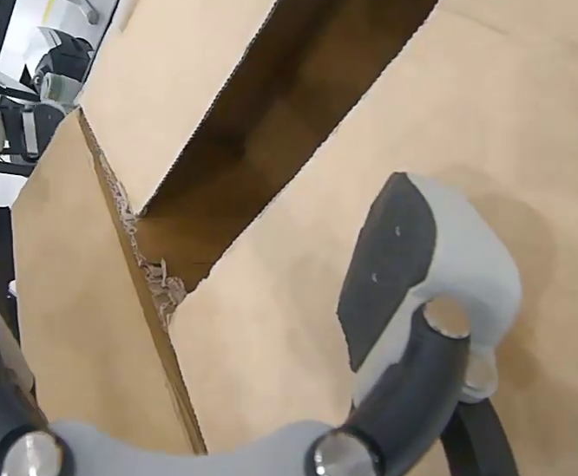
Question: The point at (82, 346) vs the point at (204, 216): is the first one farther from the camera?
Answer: no

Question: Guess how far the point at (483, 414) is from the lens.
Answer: It's about 8.9 centimeters away.

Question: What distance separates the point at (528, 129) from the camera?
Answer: Somewhere near 12.2 centimeters.

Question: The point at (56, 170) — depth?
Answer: The camera is 28.6 centimeters from the point at (56, 170).

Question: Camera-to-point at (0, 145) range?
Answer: It's 31.6 centimeters away.

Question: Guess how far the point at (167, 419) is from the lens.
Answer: I'd estimate 19.9 centimeters.

